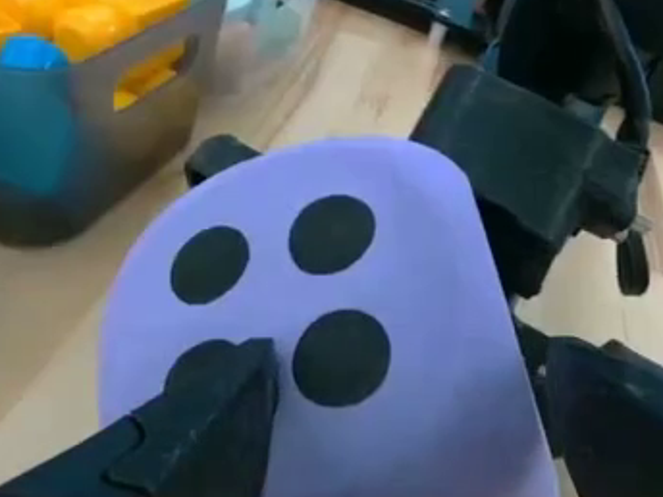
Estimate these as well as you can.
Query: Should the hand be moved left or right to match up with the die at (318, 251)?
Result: Left
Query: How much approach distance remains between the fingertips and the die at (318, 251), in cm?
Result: 1.2 cm
